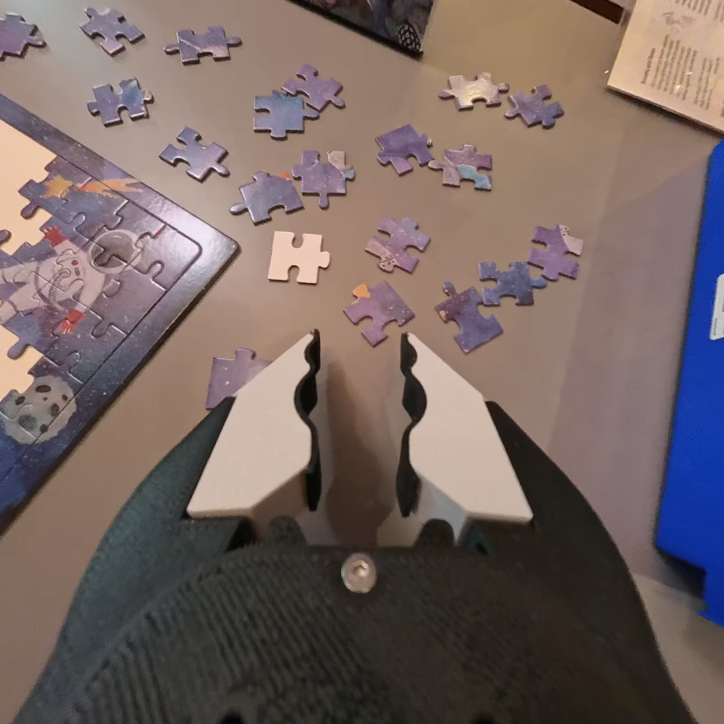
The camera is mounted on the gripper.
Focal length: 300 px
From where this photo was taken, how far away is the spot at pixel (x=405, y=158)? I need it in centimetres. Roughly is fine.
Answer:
About 20 cm from the camera.
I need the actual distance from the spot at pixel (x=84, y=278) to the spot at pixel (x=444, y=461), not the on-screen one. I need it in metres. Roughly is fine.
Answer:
About 0.21 m.
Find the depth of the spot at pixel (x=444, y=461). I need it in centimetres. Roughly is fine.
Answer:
Roughly 7 cm from the viewpoint.
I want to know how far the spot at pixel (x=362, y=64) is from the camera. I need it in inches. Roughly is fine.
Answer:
About 8 in.
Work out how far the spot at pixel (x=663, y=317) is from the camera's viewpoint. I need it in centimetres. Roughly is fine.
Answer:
Around 18 cm.
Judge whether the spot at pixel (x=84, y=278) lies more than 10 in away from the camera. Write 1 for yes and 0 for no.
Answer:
0
